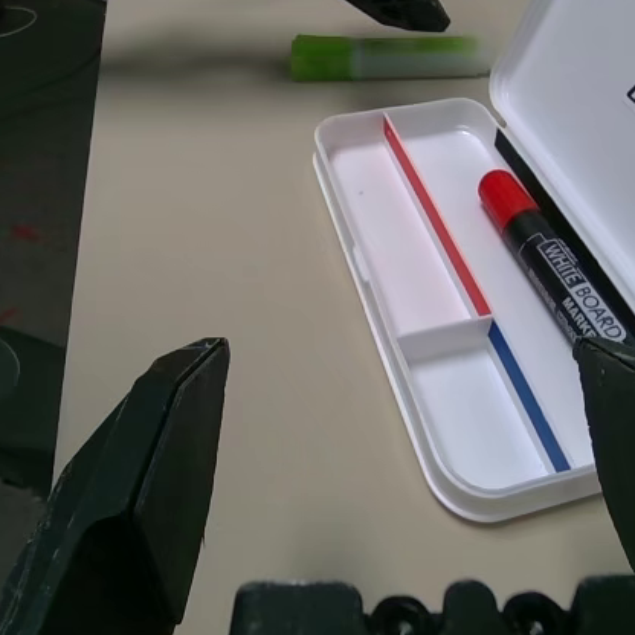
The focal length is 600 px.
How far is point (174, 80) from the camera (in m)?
0.329
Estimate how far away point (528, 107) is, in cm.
27.1
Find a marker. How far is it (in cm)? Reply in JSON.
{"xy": [583, 313], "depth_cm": 20.4}
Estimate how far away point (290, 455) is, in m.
0.188
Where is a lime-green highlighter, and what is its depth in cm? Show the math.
Position in the image: (319, 57)
Endpoints: (290, 58), (489, 58)
Size in pixels = 489 - 290 = 199 px
Actual size ~ 11.0 cm
Depth = focal length * actual size / size in pixels = 600 * 11.0 / 199 = 33.2 cm
